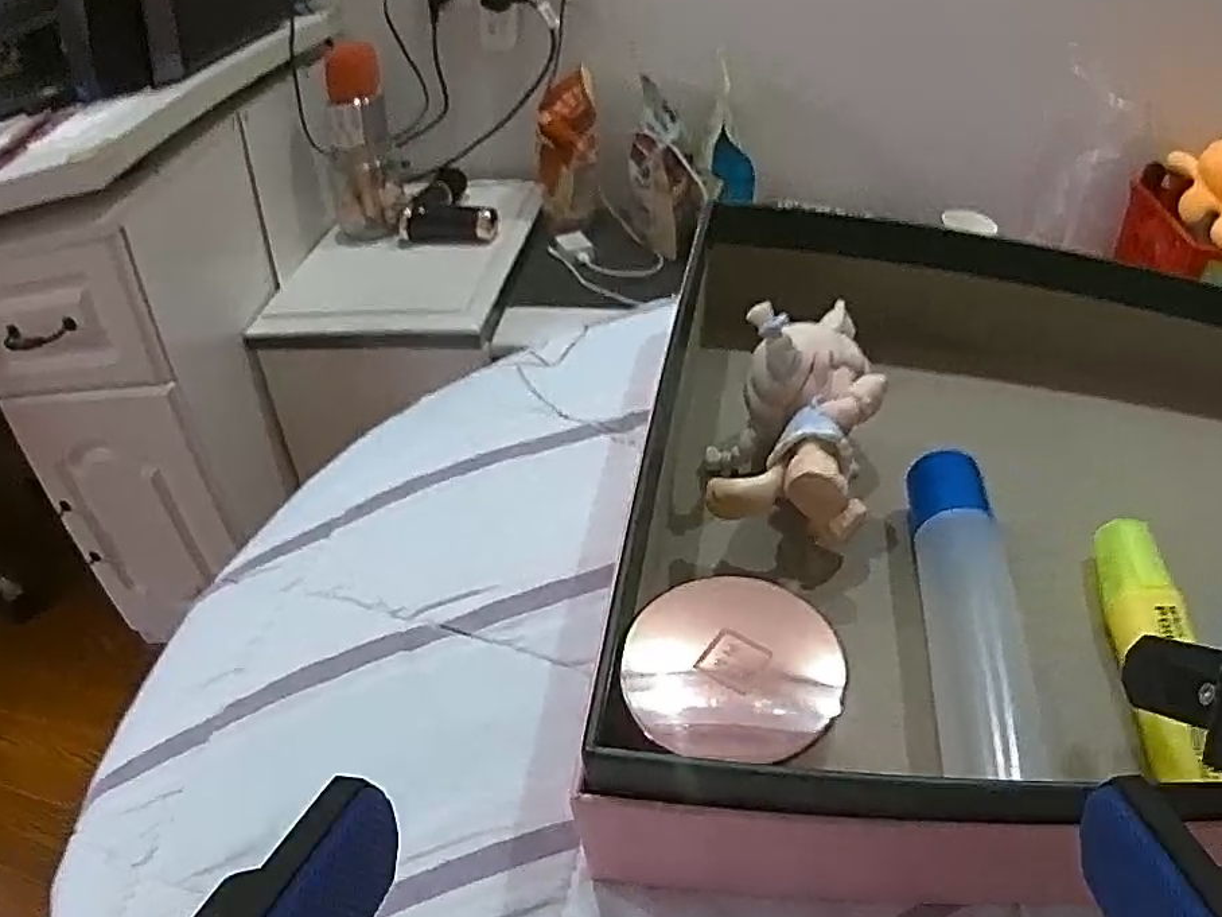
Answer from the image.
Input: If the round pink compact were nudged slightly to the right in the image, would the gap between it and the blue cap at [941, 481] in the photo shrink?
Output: Yes.
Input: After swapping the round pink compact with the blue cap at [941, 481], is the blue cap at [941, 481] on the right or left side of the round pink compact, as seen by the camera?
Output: Left.
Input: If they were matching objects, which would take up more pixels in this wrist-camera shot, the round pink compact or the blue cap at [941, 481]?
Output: The round pink compact.
